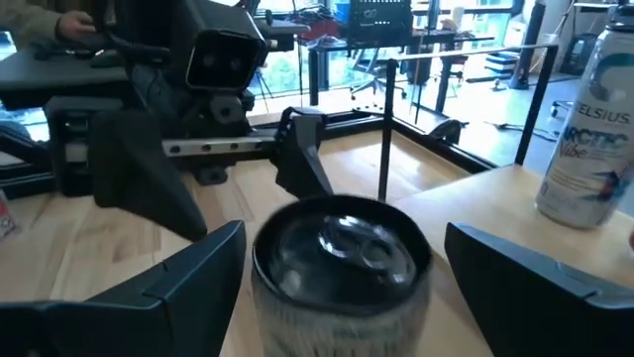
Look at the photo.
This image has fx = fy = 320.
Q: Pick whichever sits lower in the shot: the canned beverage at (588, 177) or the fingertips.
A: The fingertips are lower in the shot.
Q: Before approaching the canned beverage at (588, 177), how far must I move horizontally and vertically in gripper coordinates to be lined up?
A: Go 20.2 centimetres right and 3.2 centimetres down.
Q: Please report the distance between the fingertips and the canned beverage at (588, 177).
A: Around 25.1 centimetres to the canned beverage at (588, 177).
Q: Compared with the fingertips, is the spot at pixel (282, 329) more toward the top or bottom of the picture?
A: The spot at pixel (282, 329) is closer to the bottom edge than the fingertips.
